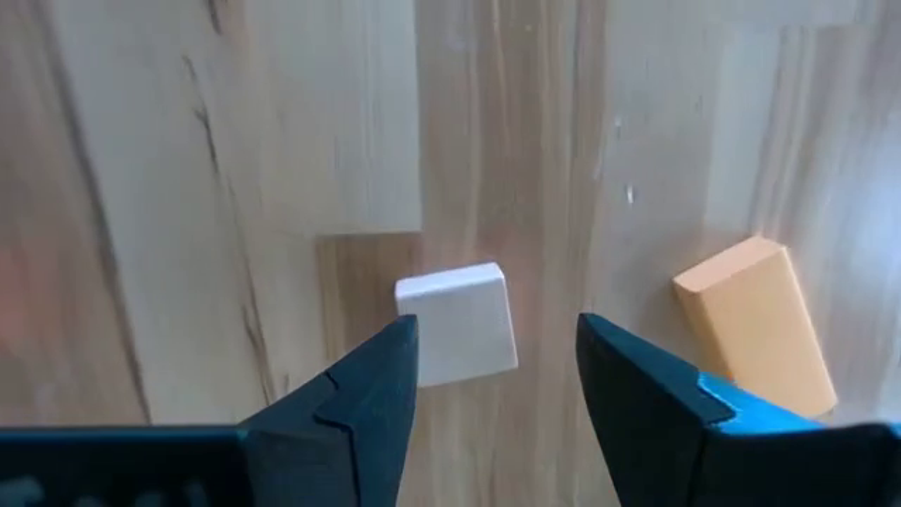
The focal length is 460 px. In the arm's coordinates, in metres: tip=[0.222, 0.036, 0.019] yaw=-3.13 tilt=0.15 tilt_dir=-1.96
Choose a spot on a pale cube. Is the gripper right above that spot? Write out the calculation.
Pale cube: pixel (454, 324)
Where the gripper would land: (491, 300)
Offset right in the picture ≈ -0.011 m
Offset up in the picture ≈ -0.007 m
Picture right, in the arm's axes = (cos(yaw), sin(yaw)) = (cos(-3.13), sin(-3.13)) = (-1.000, -0.012)
Picture up, in the arm's axes = (-sin(yaw), cos(yaw)) = (0.012, -1.000)
Move = offset right × picture right + offset up × picture up = -0.011 × (-1.000, -0.012) + (-0.007) × (0.012, -1.000) = (0.011, 0.007) m
Target = tip + move = (0.222, 0.036) + (0.011, 0.007) = (0.233, 0.043) m
Length of the move = √(0.011² + 0.007²) = 0.013 m
Lined up (within 0.02 m)? 0.013 < 0.02, so yes
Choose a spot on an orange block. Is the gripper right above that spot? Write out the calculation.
Orange block: pixel (753, 327)
Where the gripper would land: (491, 300)
Offset right in the picture ≈ 0.080 m
Offset up in the picture ≈ -0.009 m
Picture right, in the arm's axes = (cos(yaw), sin(yaw)) = (cos(-3.13), sin(-3.13)) = (-1.000, -0.012)
Picture up, in the arm's axes = (-sin(yaw), cos(yaw)) = (0.012, -1.000)
Move = offset right × picture right + offset up × picture up = 0.080 × (-1.000, -0.012) + (-0.009) × (0.012, -1.000) = (-0.080, 0.008) m
Target = tip + move = (0.222, 0.036) + (-0.080, 0.008) = (0.142, 0.044) m
Length of the move = √((-0.080)² + 0.008²) = 0.080 m
Lined up (within 0.02 m)? 0.080 ≥ 0.02, so no
